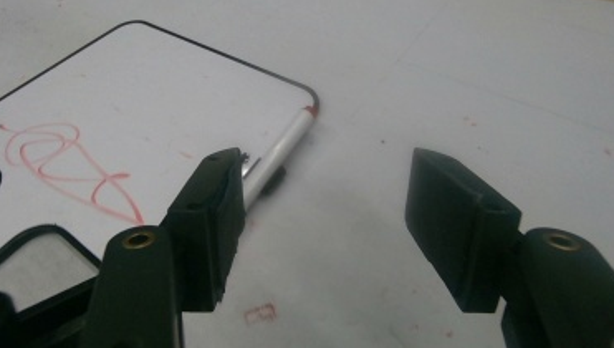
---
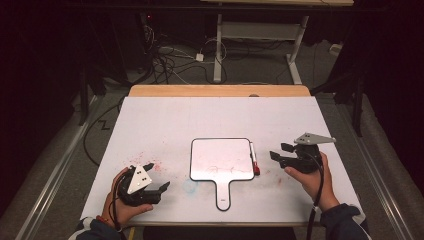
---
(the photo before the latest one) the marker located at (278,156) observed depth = 21 centimeters
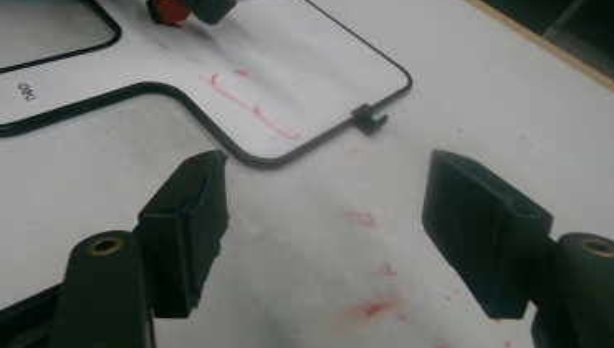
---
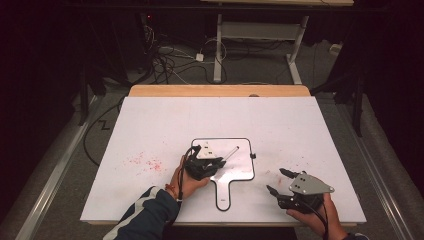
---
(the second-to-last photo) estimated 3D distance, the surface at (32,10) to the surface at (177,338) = 21 centimeters
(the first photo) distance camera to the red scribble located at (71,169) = 21 centimeters
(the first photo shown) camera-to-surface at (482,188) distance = 8 centimeters
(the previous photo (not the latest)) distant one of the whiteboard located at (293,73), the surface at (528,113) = the surface at (528,113)
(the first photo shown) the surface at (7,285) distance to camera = 17 centimeters
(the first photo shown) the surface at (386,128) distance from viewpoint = 22 centimeters
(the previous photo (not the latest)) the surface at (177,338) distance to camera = 13 centimeters
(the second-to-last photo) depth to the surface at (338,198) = 18 centimeters
